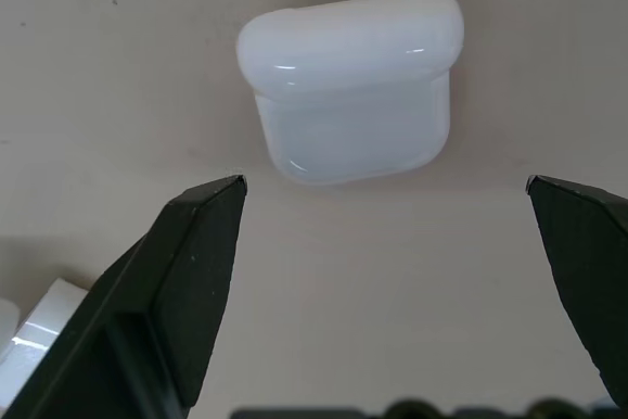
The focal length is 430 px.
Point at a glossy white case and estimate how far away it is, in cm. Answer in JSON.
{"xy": [350, 86], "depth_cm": 9.4}
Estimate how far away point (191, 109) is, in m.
0.12
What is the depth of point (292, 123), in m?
0.10
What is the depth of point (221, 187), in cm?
8.8
